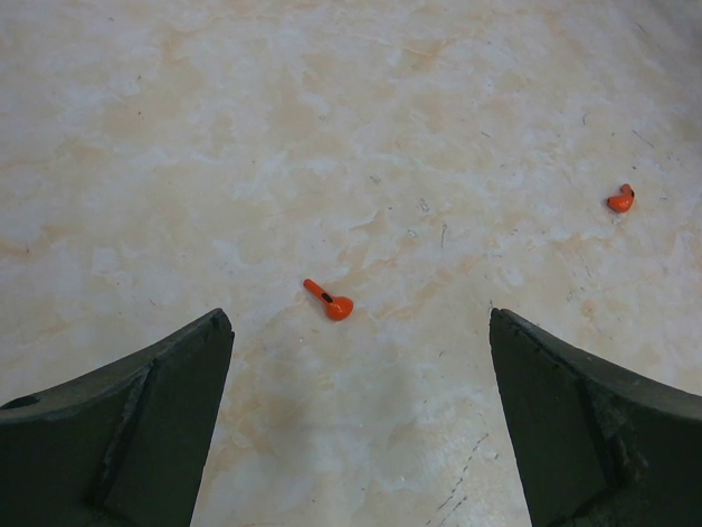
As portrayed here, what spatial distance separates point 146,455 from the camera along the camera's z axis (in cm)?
9.0

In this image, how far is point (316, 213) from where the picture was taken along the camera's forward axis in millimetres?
284

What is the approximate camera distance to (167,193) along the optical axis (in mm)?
271

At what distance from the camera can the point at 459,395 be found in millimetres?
251

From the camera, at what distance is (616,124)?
0.375m

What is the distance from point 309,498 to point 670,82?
1.595 ft

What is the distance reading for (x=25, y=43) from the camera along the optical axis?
29.9 cm

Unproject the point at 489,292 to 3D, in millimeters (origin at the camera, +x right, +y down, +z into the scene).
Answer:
(90, 19, 282)

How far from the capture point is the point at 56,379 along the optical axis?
218 millimetres

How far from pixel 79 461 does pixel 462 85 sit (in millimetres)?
367

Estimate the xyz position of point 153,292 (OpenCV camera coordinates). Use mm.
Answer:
(-110, 16, 244)

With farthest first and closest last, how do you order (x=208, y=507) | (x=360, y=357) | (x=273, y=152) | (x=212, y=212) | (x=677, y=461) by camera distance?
(x=273, y=152)
(x=212, y=212)
(x=360, y=357)
(x=208, y=507)
(x=677, y=461)

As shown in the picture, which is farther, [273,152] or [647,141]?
[647,141]

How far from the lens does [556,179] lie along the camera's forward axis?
0.335m

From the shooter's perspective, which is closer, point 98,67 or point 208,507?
point 208,507

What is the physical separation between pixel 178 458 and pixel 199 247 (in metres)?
0.170

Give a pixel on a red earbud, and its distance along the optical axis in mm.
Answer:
(330, 301), 248 mm

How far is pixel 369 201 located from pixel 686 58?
40.0 centimetres
